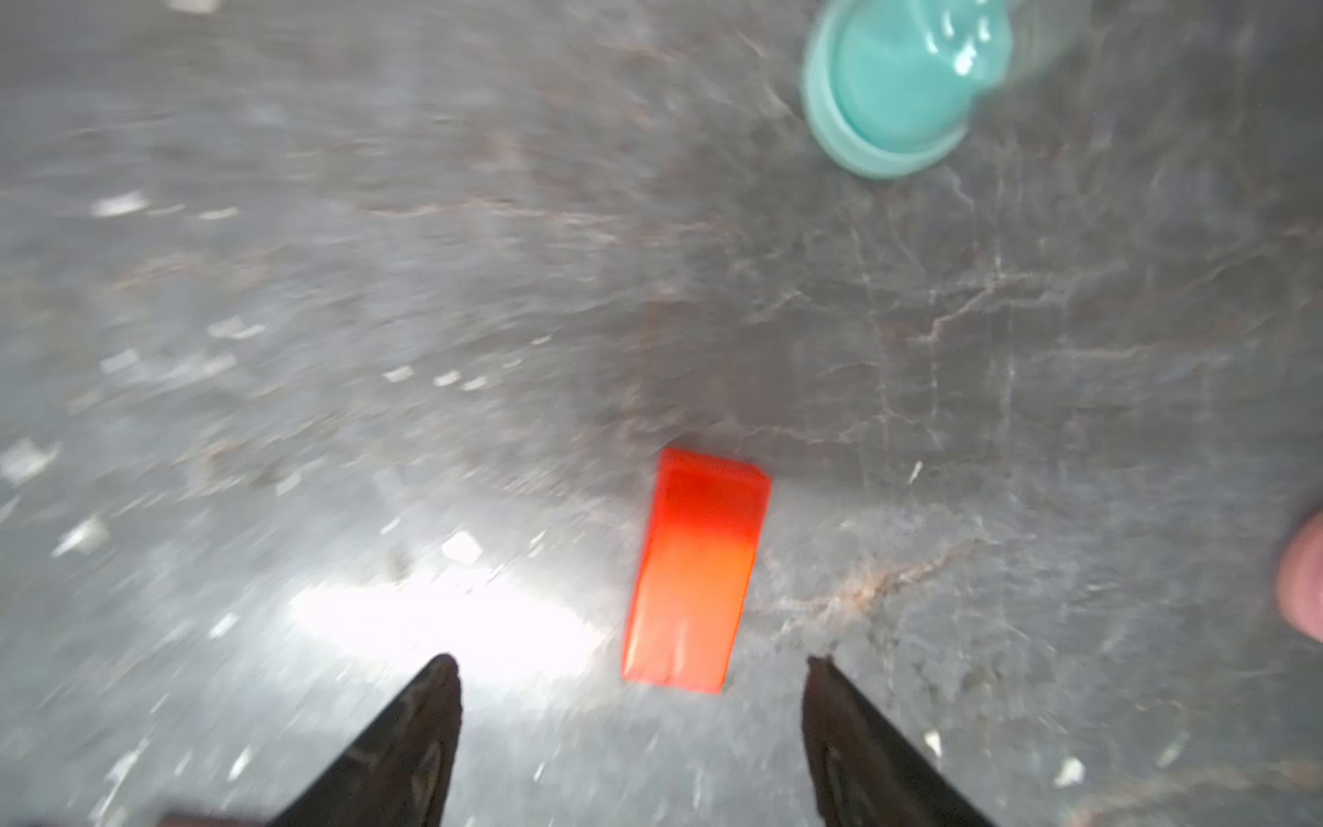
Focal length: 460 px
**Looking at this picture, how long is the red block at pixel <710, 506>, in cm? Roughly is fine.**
6

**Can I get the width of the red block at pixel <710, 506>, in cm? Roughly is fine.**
3

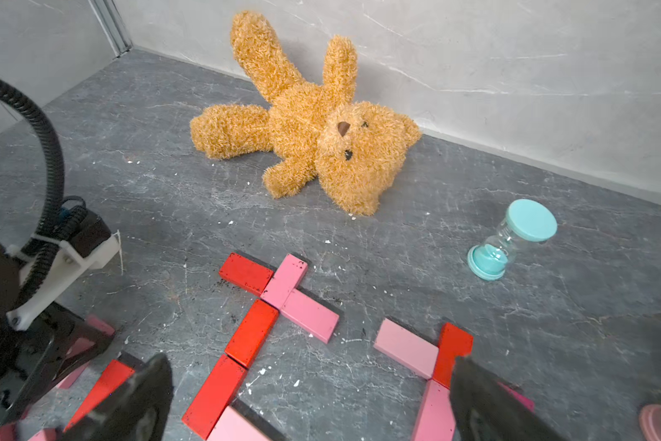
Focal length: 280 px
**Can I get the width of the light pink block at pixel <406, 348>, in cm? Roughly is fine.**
3

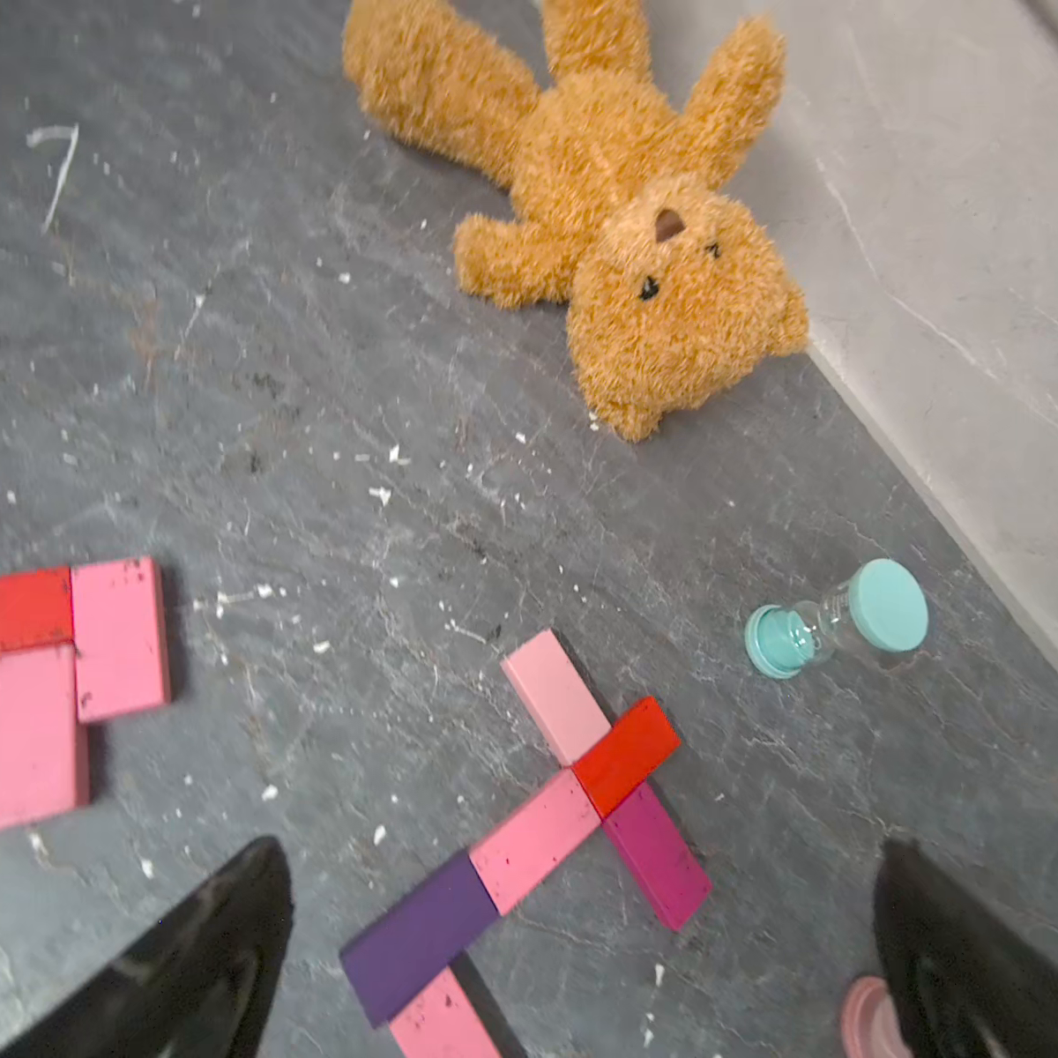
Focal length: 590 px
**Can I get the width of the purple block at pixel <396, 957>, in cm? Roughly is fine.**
3

